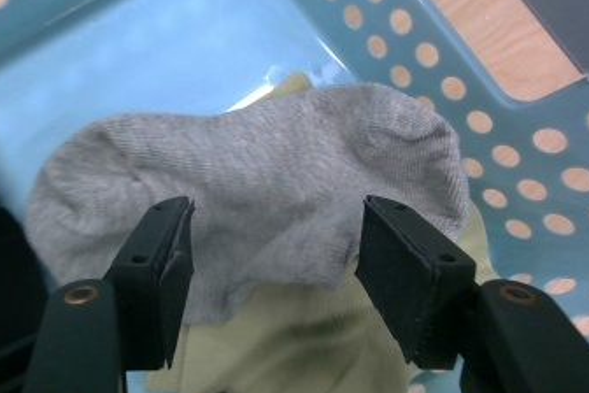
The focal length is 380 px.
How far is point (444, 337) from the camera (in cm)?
7.1
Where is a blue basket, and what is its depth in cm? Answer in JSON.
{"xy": [21, 64], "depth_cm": 14.1}
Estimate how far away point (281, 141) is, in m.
0.14
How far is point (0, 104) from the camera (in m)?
0.14
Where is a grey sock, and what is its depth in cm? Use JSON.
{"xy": [279, 162], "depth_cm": 13.1}
